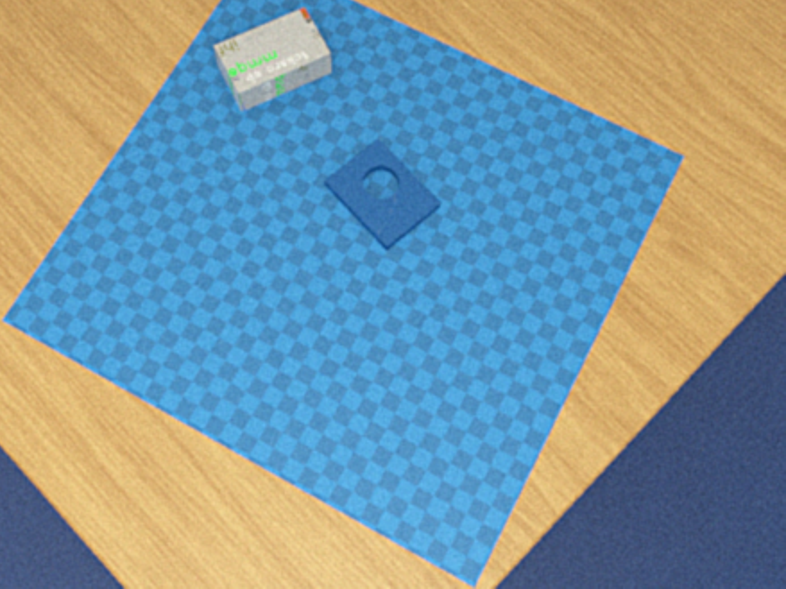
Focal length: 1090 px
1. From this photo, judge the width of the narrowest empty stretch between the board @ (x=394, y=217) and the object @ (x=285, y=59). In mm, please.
68mm.
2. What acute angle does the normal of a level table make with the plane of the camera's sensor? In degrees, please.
72°.
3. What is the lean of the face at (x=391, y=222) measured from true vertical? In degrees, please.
90°.
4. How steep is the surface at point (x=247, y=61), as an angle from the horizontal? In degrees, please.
0°.
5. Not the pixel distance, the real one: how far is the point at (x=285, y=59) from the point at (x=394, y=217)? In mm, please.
142mm.
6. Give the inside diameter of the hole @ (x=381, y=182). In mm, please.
26mm.
